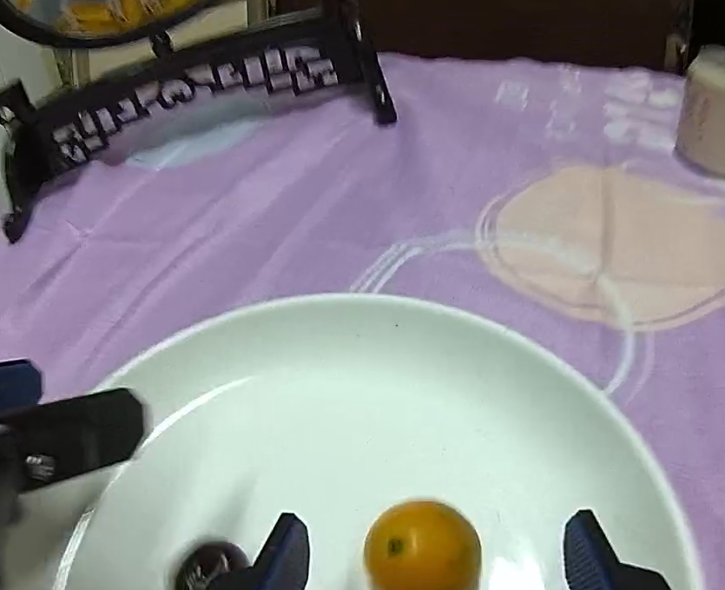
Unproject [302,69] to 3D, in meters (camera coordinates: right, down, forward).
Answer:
(-0.062, -0.217, 0.481)

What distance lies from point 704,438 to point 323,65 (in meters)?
0.448

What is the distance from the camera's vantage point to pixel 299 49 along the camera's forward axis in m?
0.466

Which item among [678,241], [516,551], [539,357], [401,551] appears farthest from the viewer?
[678,241]

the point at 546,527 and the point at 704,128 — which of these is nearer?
the point at 546,527

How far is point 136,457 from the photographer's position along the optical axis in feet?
0.692

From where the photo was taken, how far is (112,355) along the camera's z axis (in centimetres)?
27.6

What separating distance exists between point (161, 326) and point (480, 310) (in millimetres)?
174

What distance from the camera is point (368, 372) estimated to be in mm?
218

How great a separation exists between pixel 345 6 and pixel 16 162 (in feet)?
1.133

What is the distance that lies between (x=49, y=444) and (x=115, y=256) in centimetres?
29.1

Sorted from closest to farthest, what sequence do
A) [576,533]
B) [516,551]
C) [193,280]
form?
[576,533], [516,551], [193,280]

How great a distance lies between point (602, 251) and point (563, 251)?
0.022m

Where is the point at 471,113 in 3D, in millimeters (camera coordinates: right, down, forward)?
(88, -158, 436)

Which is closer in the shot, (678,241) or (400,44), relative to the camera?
(678,241)

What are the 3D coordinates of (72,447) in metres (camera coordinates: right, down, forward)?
(-0.069, 0.032, 0.108)

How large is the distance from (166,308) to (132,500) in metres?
0.126

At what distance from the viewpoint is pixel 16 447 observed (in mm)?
92

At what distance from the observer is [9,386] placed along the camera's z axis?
0.503 feet

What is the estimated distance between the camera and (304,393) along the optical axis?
0.221 metres

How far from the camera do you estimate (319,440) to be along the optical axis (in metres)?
0.207

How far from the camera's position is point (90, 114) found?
46.1 centimetres

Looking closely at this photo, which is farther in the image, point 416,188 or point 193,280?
point 416,188
